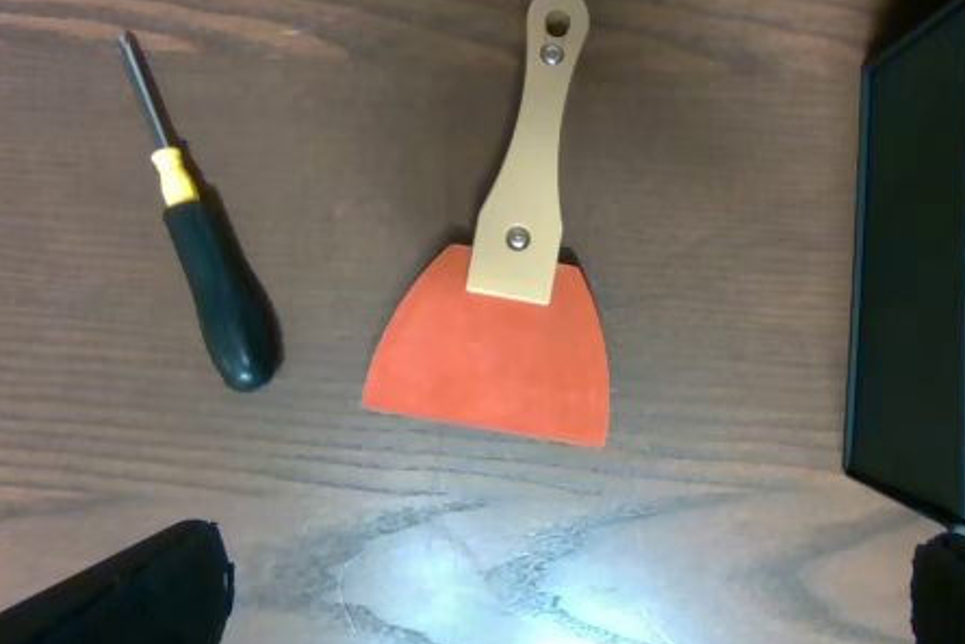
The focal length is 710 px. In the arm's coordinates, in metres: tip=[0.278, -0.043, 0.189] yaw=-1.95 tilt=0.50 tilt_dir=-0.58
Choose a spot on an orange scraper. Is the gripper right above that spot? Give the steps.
Orange scraper: at (491, 358)
Spot straight below the gripper: (523, 417)
Error right in the image: about -0.013 m
Error up in the image: about 0.023 m
Image right, in the arm's axes = (cos(yaw), sin(yaw)) = (cos(-1.95), sin(-1.95)) = (-0.370, -0.929)
Image up, in the arm's axes = (-sin(yaw), cos(yaw)) = (0.929, -0.370)
Move = error right * image right + error up * image up = -0.013 * (-0.370, -0.929) + 0.023 * (0.929, -0.370) = (0.026, 0.004) m
New position = tip + move = (0.278, -0.043) + (0.026, 0.004) = (0.304, -0.039) m
Distance to move = sqrt(0.026^2 + 0.004^2) = 0.026 m
Lined up (within 0.02 m)? 0.026 >= 0.02, so no
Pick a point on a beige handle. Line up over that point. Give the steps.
Beige handle: at (519, 217)
Spot straight below the gripper: (523, 417)
Error right in the image: about -0.002 m
Error up in the image: about 0.079 m
Image right, in the arm's axes = (cos(yaw), sin(yaw)) = (cos(-1.95), sin(-1.95)) = (-0.370, -0.929)
Image up, in the arm's axes = (-sin(yaw), cos(yaw)) = (0.929, -0.370)
Move = error right * image right + error up * image up = -0.002 * (-0.370, -0.929) + 0.079 * (0.929, -0.370) = (0.074, -0.027) m
New position = tip + move = (0.278, -0.043) + (0.074, -0.027) = (0.352, -0.070) m
Distance to move = sqrt(0.074^2 + (-0.027)^2) = 0.079 m
Lined up before moving (within 0.02 m)? 0.079 >= 0.02, so no
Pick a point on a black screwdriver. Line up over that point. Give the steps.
Black screwdriver: at (230, 306)
Spot straight below the gripper: (523, 417)
Error right in the image: about -0.112 m
Error up in the image: about 0.043 m
Image right, in the arm's axes = (cos(yaw), sin(yaw)) = (cos(-1.95), sin(-1.95)) = (-0.370, -0.929)
Image up, in the arm's axes = (-sin(yaw), cos(yaw)) = (0.929, -0.370)
Move = error right * image right + error up * image up = -0.112 * (-0.370, -0.929) + 0.043 * (0.929, -0.370) = (0.081, 0.088) m
New position = tip + move = (0.278, -0.043) + (0.081, 0.088) = (0.359, 0.045) m
Distance to move = sqrt(0.081^2 + 0.088^2) = 0.120 m
Lined up before moving (within 0.02 m)? 0.120 >= 0.02, so no
